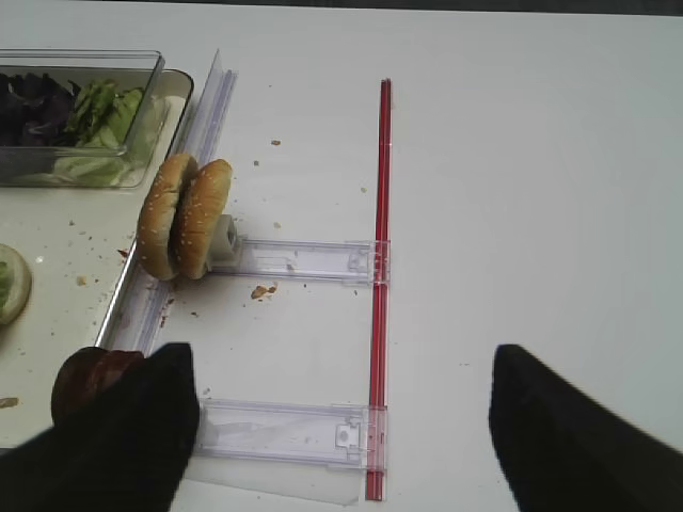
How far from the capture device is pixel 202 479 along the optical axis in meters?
0.32

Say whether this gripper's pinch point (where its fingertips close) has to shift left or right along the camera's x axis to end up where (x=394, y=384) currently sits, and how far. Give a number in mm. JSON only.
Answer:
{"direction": "right", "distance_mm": 34}

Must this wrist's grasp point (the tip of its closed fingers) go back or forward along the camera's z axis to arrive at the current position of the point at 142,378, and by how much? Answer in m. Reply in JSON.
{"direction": "back", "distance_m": 0.022}

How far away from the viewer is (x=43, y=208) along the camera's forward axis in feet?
1.46

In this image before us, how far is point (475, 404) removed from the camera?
0.34 meters

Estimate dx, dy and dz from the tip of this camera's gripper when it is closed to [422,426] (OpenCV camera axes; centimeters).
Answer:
(5.0, 8.6, 21.6)

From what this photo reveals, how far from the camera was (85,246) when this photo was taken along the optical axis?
1.376 ft

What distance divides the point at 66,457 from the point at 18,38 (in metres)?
0.67

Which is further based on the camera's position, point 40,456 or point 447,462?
point 447,462

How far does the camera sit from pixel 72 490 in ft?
0.23

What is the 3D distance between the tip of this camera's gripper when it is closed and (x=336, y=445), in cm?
22.9

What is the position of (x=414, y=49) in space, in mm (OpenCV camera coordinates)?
(78, -212, 581)

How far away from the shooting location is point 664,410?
1.117ft

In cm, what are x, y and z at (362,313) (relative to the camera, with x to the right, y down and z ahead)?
(1.3, 5.4, 38.3)

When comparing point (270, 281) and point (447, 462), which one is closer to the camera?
point (447, 462)

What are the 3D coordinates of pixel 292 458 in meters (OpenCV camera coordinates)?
(-0.032, 0.135, 0.323)

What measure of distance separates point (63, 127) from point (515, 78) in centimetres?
44.3

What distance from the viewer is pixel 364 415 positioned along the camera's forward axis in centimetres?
33.8

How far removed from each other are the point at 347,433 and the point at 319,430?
0.02m

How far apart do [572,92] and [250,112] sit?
32.6 centimetres

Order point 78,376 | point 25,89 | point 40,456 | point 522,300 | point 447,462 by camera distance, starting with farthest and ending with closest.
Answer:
point 25,89
point 522,300
point 447,462
point 78,376
point 40,456

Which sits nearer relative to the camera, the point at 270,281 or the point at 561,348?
the point at 561,348

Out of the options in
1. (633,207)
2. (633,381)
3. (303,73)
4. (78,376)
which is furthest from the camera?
(303,73)

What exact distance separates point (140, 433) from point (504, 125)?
0.48m

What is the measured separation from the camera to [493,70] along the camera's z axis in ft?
1.83

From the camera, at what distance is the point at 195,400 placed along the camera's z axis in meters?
0.12

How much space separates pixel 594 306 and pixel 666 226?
10.7 cm
